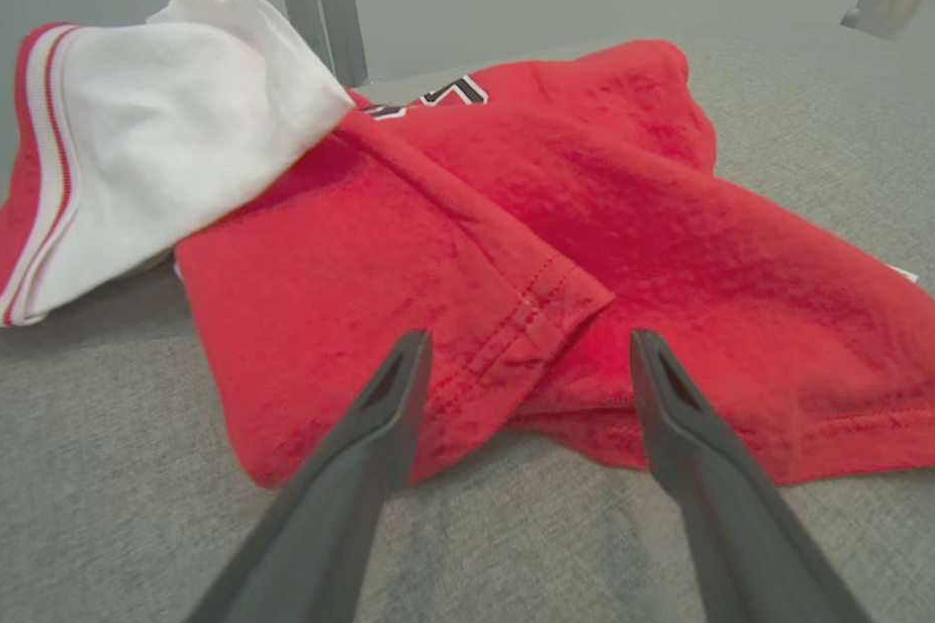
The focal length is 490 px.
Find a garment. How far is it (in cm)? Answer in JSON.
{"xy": [508, 214], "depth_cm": 12.7}
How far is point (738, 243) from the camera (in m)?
0.143
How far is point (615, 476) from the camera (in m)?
0.142
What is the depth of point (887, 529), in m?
0.139
